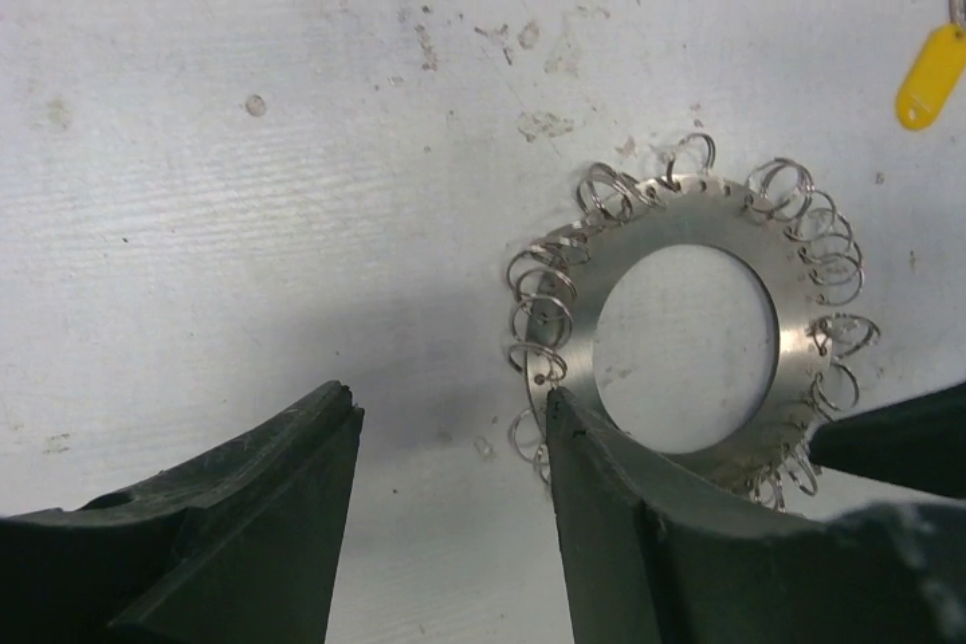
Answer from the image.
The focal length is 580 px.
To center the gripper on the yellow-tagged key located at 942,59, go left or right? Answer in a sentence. To center on the yellow-tagged key located at 942,59, the arm must translate right.
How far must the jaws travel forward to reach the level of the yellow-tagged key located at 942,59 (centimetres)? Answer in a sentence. Only counting the approach direction, the yellow-tagged key located at 942,59 is forward of the fingertip plane by 17.3 cm.
